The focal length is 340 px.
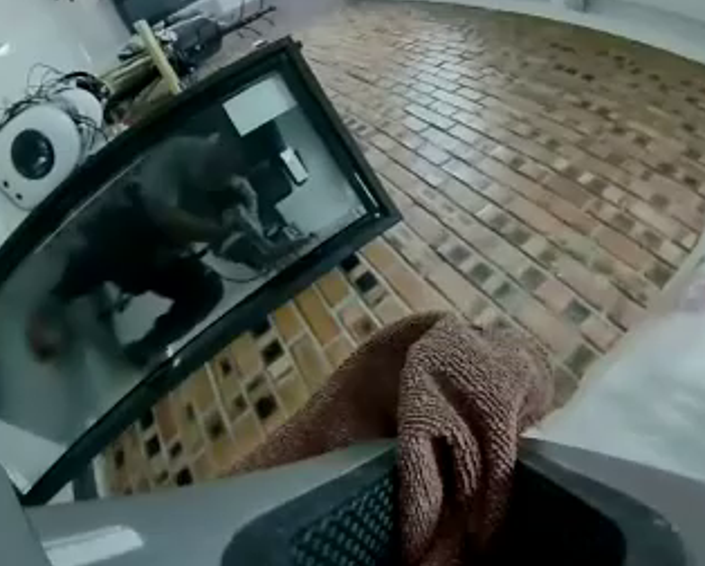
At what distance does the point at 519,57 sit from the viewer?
1.064m

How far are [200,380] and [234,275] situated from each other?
31.6 cm

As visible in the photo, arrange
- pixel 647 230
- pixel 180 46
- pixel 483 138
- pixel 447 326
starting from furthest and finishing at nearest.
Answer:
pixel 180 46
pixel 483 138
pixel 647 230
pixel 447 326

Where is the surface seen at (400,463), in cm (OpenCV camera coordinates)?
(1.0, 4.7, 8.3)

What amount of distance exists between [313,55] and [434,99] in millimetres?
1187

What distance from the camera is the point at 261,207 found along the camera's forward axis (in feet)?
1.906

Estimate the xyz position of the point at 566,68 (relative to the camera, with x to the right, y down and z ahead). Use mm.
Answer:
(723, -795, 923)

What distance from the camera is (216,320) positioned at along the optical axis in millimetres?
589

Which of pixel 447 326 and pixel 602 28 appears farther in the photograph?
pixel 602 28

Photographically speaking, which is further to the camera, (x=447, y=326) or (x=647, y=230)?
(x=647, y=230)

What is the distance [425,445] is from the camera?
8.0 centimetres

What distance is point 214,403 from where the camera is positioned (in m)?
0.709

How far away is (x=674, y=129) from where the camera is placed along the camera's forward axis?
59.9 centimetres

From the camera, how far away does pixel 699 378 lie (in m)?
0.109

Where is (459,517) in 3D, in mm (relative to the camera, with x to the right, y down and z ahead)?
(25, 66, 80)

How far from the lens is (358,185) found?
580 millimetres

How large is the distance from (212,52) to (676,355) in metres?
3.626

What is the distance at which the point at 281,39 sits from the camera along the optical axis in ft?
1.710

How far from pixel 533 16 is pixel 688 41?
2.632 feet

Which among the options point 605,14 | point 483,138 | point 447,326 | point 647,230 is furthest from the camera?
point 605,14

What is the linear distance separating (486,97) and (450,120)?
167 mm

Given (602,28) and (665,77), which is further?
(602,28)

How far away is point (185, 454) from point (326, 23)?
2.810 metres
